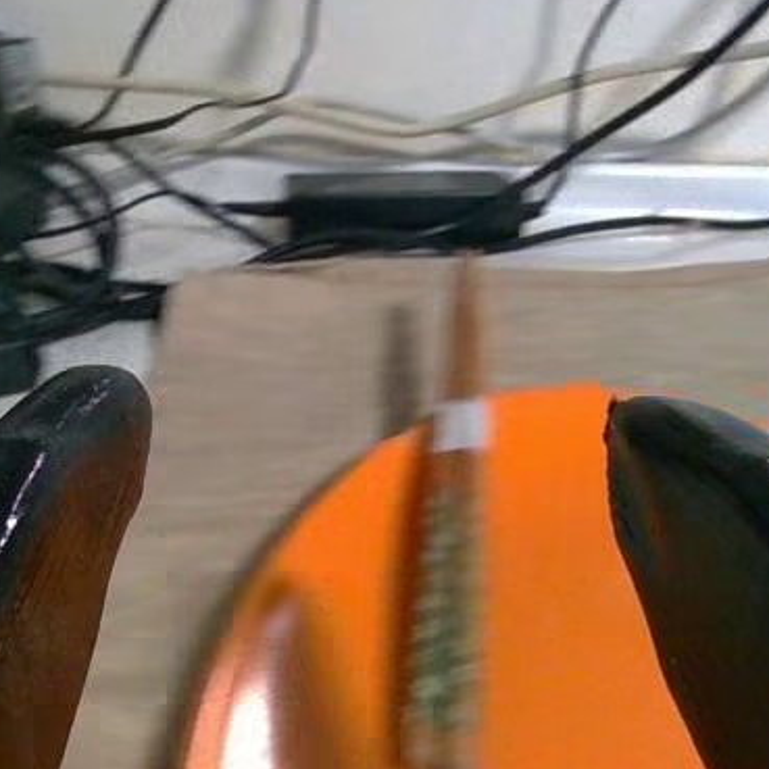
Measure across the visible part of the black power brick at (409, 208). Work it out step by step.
Real span ≈ 15.0 cm
Endpoints: (280, 208), (538, 208)
Span in the image = 538 − 280 = 258 px
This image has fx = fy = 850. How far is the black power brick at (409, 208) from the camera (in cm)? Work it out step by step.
Distance from the camera = focal length × real span ÷ span in the image = 850 × 15.0 ÷ 258 = 49.4 cm
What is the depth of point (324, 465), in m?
0.25
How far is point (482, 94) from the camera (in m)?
0.51
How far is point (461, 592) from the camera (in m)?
0.19
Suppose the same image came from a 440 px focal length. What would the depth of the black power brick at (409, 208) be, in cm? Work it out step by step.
Distance from the camera = focal length × real span ÷ span in the image = 440 × 15.0 ÷ 258 = 25.6 cm
